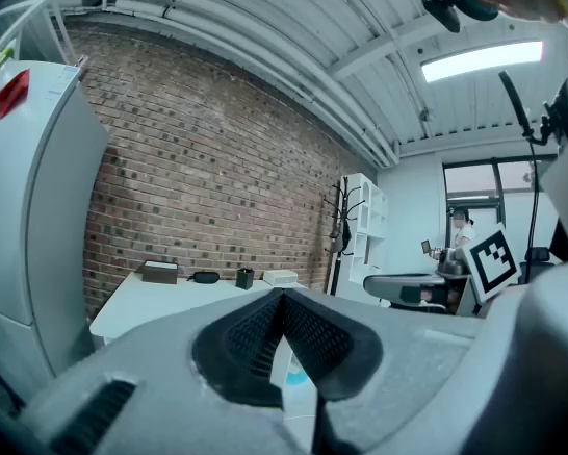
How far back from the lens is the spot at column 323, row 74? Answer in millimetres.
Roughly 993 mm from the viewpoint.
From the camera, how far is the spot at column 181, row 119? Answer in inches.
Roughly 31.9 in from the viewpoint.
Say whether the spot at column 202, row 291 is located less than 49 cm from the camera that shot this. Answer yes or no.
no
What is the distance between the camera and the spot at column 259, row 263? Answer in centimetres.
127.1 cm, roughly.
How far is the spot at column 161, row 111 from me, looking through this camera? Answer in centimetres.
It's 72.0 cm away.
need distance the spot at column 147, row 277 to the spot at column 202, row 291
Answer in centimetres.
I'd say 32.2 cm.
